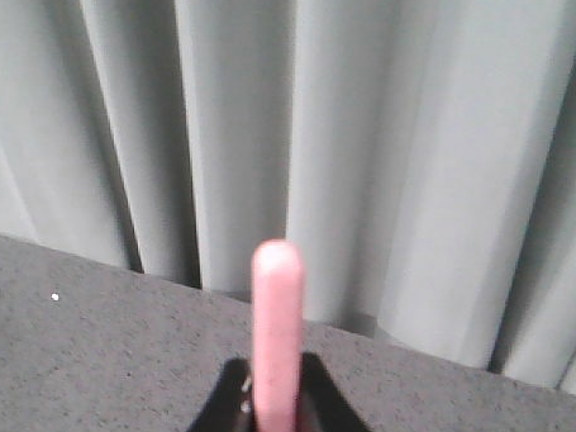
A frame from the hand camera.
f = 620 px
(1) Compared with the point at x=36, y=233, is the point at x=512, y=251 closer to the camera?
A: No B: Yes
Solution: B
(2) Taking depth into account, what's the distance between the point at x=418, y=309 and the point at x=244, y=303?
A: 241 mm B: 157 mm
Solution: B
(3) Can you measure the point at x=84, y=217 to the point at x=34, y=251?
A: 81 mm B: 51 mm
Solution: A
(4) Which of these two is further from the camera: the point at x=196, y=232, the point at x=418, y=309?
A: the point at x=418, y=309 B: the point at x=196, y=232
Solution: B
(5) Depth reading at the point at x=34, y=251?
A: 625 mm B: 284 mm C: 1375 mm
Solution: A
(6) How far is the point at x=196, y=232 located from the point at x=512, y=251?
A: 559 mm B: 296 mm
Solution: B
(7) Say the depth of the point at x=244, y=303.
A: 263 mm B: 1259 mm C: 120 mm D: 575 mm
Solution: D
